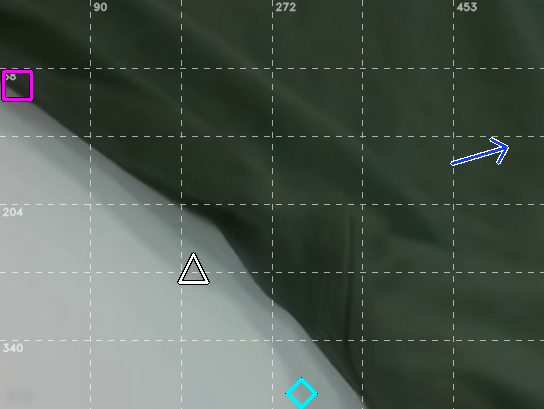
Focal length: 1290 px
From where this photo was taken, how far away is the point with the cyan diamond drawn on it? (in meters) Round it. ~0.28 meters
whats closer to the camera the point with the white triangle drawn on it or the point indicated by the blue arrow The point with the white triangle drawn on it
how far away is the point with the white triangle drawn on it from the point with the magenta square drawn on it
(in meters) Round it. ~0.08 meters
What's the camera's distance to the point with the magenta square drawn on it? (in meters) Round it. ~0.35 meters
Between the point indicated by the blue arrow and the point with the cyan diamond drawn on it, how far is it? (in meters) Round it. ~0.15 meters
